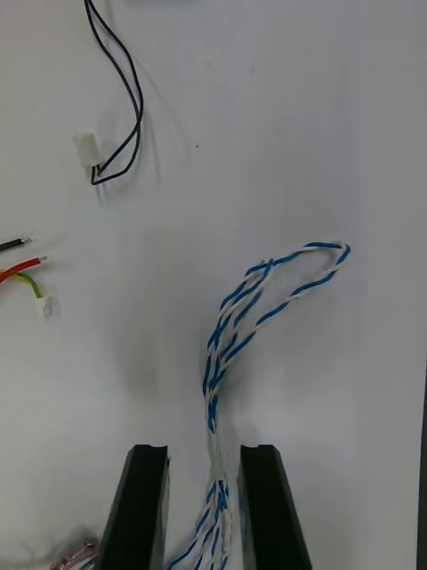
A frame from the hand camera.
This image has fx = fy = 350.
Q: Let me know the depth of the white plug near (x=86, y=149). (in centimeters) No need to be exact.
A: about 10 centimeters
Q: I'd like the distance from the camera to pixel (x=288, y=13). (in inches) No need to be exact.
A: about 3 inches
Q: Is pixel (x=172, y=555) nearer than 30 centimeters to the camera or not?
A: yes
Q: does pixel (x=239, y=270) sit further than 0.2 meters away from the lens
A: no
